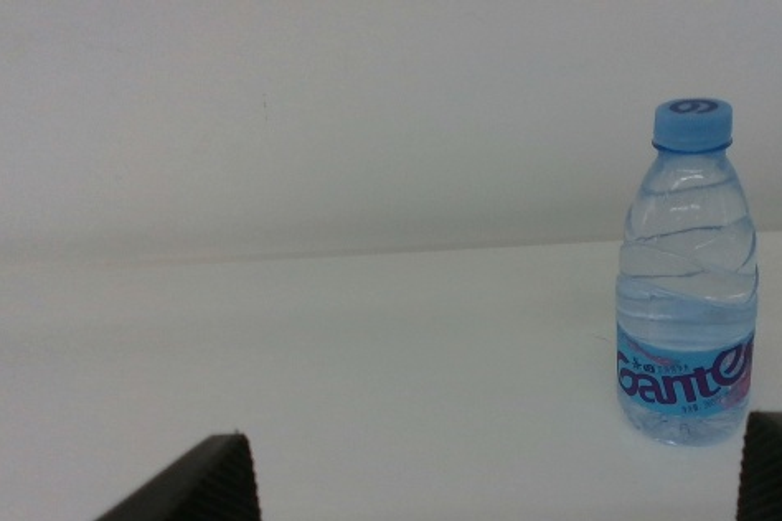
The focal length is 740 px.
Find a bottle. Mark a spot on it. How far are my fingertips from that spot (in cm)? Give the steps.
Where the fingertips would meet: at (508, 501), depth ≈ 11.9 cm
Bottle: at (688, 279), depth ≈ 32.7 cm
Ahead = object depth − fingertip depth = 32.7 − 11.9 = 20.8 cm
Right of the fingertips ≈ 9.2 cm
Down from the fingertips ≈ -4.1 cm
Distance = √(ahead² + right² + down²) = √(20.8² + 9.2² + (-4.1)²) = 23.1 cm
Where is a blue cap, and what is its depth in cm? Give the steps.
Position in the image: (695, 121)
Edge pixels: (655, 125), (731, 125)
Size in pixels = 731 − 655 = 76 px
Physical size ≈ 3.0 cm
Depth = focal length × physical size / size in pixels = 740 × 3.0 / 76 = 29.2 cm
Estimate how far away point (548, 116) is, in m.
0.61
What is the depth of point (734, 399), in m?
0.35
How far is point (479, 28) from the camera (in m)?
0.58
